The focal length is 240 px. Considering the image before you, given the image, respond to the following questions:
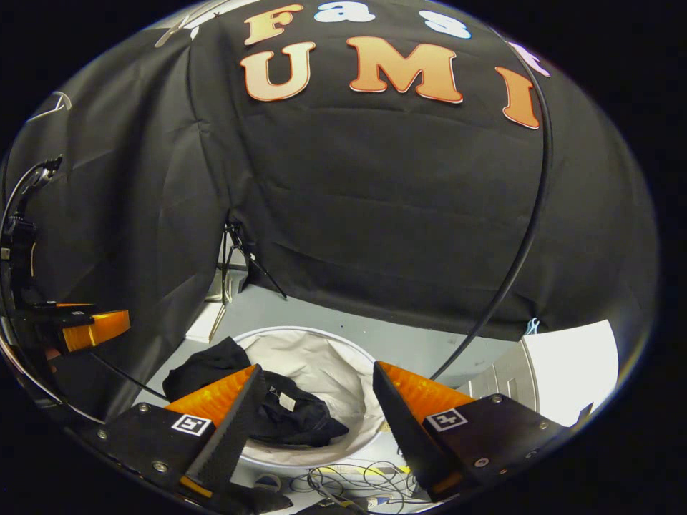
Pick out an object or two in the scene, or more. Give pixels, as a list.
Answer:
- hamper (347, 357)
- clothes (283, 415)

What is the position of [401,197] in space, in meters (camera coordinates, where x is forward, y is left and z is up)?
(0.734, -0.202, 0.230)

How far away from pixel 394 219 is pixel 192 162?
88.3cm

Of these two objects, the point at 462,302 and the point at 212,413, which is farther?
the point at 462,302

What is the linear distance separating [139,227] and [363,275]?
1.019 meters

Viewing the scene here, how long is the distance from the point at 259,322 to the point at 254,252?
404mm

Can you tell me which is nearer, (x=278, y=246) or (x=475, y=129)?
(x=475, y=129)

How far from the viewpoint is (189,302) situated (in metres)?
0.964

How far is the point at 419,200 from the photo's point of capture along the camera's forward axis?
72.4 cm

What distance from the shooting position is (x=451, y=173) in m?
0.638

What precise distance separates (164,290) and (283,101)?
42.18 inches

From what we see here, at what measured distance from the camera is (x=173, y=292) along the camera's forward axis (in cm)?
88.3

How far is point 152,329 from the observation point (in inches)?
31.18

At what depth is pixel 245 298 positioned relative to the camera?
116.3 cm

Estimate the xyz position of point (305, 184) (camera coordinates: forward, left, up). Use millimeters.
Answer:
(798, 132, 305)

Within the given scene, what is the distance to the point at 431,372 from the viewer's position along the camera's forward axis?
88.6 centimetres

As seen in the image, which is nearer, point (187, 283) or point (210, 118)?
point (210, 118)

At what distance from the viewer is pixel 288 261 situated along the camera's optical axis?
3.487 feet
